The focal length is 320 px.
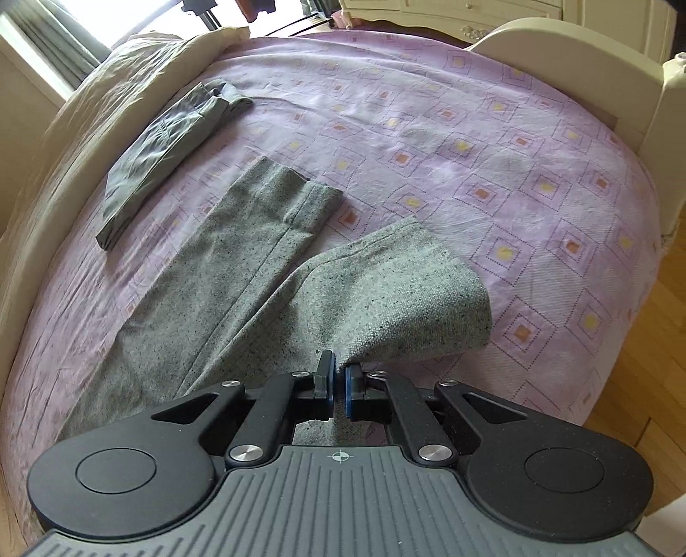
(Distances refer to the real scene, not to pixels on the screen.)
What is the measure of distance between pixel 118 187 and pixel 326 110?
1.305 ft

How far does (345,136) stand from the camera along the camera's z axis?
1.030ft

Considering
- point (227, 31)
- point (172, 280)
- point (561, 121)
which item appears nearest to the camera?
point (561, 121)

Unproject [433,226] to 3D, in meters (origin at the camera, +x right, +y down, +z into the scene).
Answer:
(0.074, -0.047, 0.242)

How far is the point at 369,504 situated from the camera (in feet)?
0.143

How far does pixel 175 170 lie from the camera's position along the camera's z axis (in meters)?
0.434

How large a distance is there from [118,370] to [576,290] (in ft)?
1.558

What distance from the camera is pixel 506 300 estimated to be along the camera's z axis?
199 millimetres

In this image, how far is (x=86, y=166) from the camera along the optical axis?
21.63 inches

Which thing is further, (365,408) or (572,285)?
(572,285)

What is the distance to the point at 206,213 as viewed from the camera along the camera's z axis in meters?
0.359

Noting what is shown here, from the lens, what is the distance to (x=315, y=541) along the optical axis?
0.117ft

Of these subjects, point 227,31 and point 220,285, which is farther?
point 227,31

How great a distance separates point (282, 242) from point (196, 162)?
0.253 m

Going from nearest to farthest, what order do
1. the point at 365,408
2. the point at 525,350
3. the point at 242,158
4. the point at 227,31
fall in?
1. the point at 365,408
2. the point at 525,350
3. the point at 242,158
4. the point at 227,31

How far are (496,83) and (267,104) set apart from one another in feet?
1.077

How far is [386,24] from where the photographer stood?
1.466 metres

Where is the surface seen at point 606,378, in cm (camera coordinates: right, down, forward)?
(21.3, 7.5, 17.9)

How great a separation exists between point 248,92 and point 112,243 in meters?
0.345

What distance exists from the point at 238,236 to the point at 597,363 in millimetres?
349

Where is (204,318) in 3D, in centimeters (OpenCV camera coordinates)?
(-12.9, 3.2, 28.4)

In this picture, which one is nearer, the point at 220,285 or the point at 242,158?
the point at 220,285

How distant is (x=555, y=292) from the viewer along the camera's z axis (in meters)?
0.189
